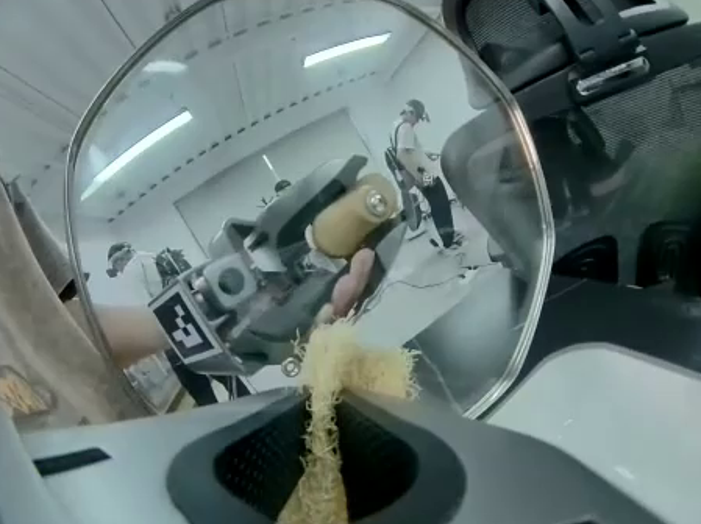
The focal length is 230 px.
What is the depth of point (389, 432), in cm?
6.6
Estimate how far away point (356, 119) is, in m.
3.89
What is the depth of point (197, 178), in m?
3.55
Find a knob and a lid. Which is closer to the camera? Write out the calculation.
Knob: at (347, 220), depth ≈ 14.0 cm
Lid: at (302, 145), depth ≈ 389.6 cm
Comparison: 14.0 < 389.6
Answer: knob
